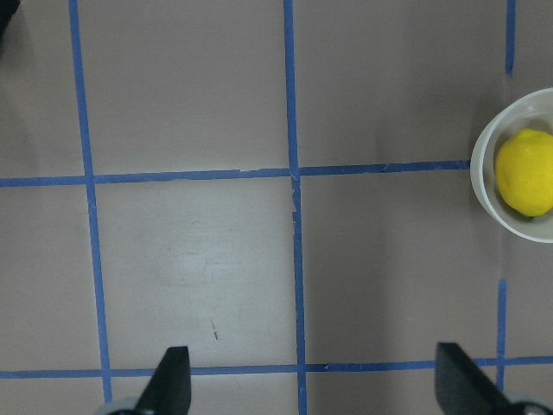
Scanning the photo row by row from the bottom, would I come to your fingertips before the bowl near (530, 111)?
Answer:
yes
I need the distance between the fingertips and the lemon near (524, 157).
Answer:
roughly 35.1 centimetres
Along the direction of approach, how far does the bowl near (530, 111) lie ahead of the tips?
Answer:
roughly 29.8 centimetres
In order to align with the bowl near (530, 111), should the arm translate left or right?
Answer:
right
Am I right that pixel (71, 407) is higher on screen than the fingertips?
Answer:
no
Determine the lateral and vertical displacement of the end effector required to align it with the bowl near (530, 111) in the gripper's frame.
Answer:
right: 26.2 centimetres; up: 13.2 centimetres
